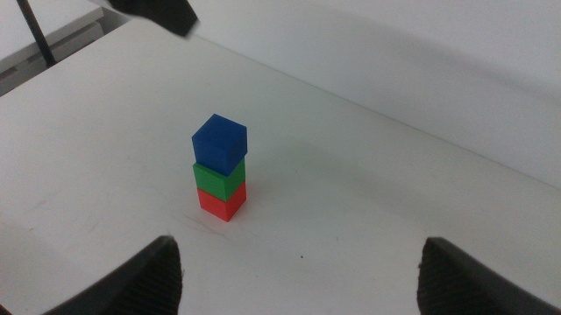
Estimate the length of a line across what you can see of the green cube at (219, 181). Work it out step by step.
True size ≈ 6.6 cm
Edges: (197, 183), (245, 179)
Apparent size = √((245 − 197)² + (183 − 179)²) = 48 px
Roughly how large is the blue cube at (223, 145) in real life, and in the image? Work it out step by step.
True size ≈ 7.0 cm
Edges: (195, 133), (244, 155)
Apparent size = √((244 − 195)² + (155 − 133)²) = 54 px
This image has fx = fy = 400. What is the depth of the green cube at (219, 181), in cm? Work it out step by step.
Distance = focal length × true size / apparent size = 400 × 6.6 / 48 = 55.0 cm
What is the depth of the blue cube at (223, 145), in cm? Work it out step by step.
Distance = focal length × true size / apparent size = 400 × 7.0 / 54 = 51.9 cm
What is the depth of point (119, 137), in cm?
67.9
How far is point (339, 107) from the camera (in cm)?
75.3
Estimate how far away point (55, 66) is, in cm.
78.8
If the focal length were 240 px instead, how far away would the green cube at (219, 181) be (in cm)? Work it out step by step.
Distance = focal length × true size / apparent size = 240 × 6.6 / 48 = 33.0 cm
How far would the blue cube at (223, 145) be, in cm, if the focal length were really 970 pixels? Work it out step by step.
Distance = focal length × true size / apparent size = 970 × 7.0 / 54 = 125.7 cm
